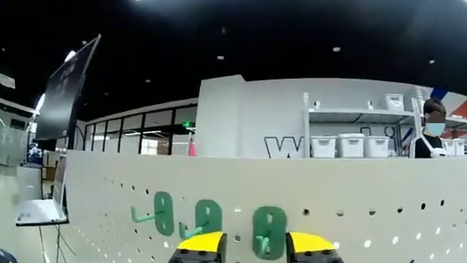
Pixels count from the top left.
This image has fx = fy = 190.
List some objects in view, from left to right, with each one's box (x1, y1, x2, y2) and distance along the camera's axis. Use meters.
1. green hook: [256, 236, 271, 255], 0.127 m
2. white metal shelf: [309, 108, 414, 125], 2.122 m
3. white storage bin: [311, 136, 337, 158], 1.920 m
4. white storage bin: [338, 134, 365, 158], 1.827 m
5. white storage bin: [365, 136, 389, 157], 1.785 m
6. white storage bin: [385, 94, 405, 112], 1.811 m

